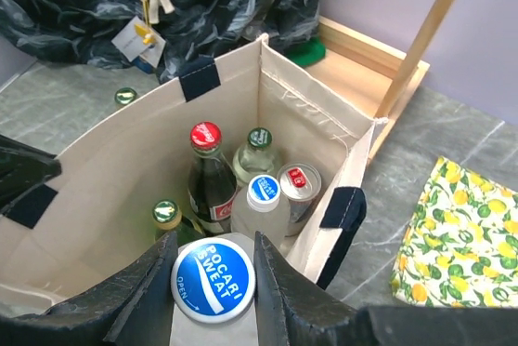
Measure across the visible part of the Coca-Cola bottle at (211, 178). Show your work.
Real size: about 4.9 cm
Edge pixels: (188, 178), (235, 178)
Apparent size = 235 - 188 = 47 px
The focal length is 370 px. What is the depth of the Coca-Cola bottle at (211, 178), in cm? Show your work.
Depth = focal length * real size / apparent size = 370 * 4.9 / 47 = 38.6 cm
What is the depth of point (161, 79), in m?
0.612
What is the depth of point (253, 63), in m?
0.364
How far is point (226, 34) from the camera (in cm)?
54.7
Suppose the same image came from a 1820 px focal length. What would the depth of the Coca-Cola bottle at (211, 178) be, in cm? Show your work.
Depth = focal length * real size / apparent size = 1820 * 4.9 / 47 = 189.7 cm
